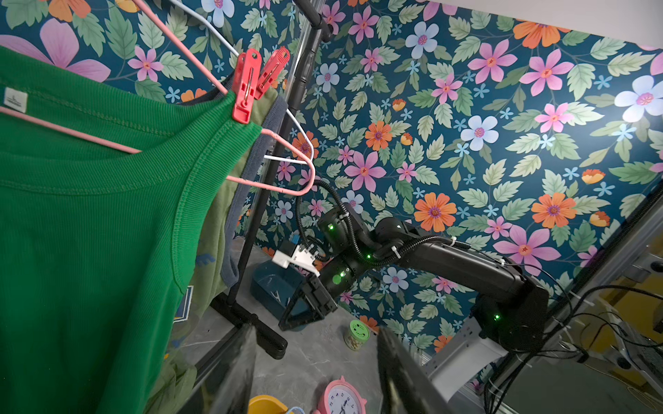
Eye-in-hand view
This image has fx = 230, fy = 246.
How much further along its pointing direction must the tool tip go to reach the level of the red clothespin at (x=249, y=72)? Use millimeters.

146 millimeters in the pointing direction.

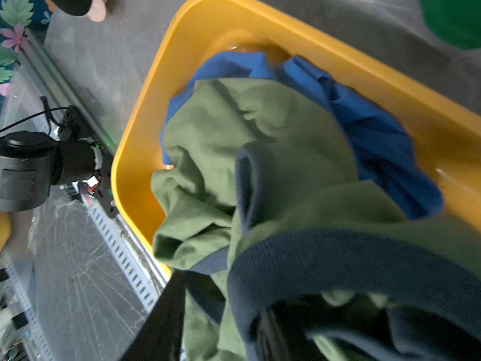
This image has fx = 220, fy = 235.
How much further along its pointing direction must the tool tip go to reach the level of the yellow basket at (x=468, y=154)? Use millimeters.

76 millimeters in the pointing direction.

